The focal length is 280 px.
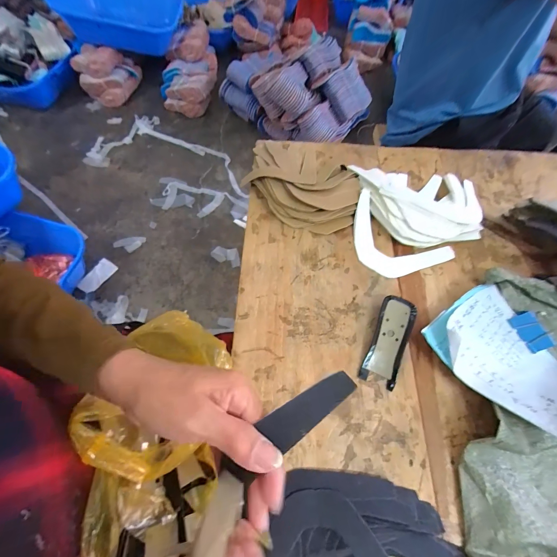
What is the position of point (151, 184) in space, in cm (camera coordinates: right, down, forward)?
(-67.7, -50.1, 149.1)

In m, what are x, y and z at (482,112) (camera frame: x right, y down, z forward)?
(0.523, -0.426, 0.720)

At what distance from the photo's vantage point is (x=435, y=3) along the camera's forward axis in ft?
2.028

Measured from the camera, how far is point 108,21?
1.388 metres

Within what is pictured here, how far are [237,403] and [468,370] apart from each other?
30.1 cm

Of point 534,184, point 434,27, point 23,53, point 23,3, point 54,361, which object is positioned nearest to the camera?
point 54,361

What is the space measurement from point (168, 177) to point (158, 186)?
2.89 inches

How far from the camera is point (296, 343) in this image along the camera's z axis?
372 millimetres

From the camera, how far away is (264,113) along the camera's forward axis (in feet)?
5.249

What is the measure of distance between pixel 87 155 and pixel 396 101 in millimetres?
1508

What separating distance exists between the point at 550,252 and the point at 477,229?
117mm

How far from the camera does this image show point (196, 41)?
1597 mm

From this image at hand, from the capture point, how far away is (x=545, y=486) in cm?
30.7

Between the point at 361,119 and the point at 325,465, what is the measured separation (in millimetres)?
1805

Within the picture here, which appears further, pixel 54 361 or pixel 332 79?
pixel 332 79

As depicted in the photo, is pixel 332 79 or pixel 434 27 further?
pixel 332 79

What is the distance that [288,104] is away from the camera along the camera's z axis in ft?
4.703

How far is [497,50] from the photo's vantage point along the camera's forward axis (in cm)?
58.4

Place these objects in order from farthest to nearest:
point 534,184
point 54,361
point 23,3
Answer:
point 23,3, point 534,184, point 54,361

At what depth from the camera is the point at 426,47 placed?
2.208ft

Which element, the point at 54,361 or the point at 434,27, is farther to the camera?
the point at 434,27

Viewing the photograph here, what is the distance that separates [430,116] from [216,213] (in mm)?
931

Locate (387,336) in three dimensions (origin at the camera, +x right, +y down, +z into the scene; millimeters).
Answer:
(145, 77, 372)
